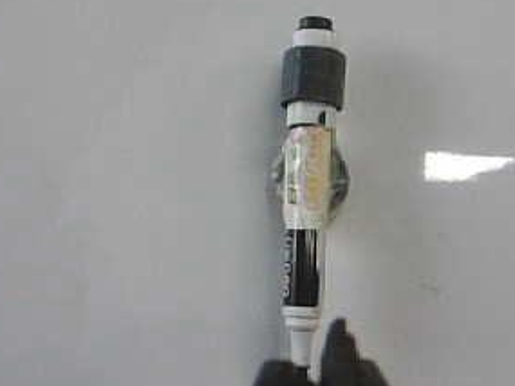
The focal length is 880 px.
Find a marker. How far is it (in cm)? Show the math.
Pixel: (311, 179)
Edges: (311, 17), (311, 347)
Apparent size = 347 − 17 = 330 px
Actual size ≈ 12.6 cm
Depth = focal length × actual size / apparent size = 880 × 12.6 / 330 = 33.6 cm
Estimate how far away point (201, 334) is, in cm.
35.2
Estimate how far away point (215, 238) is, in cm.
35.3
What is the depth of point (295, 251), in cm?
32.8
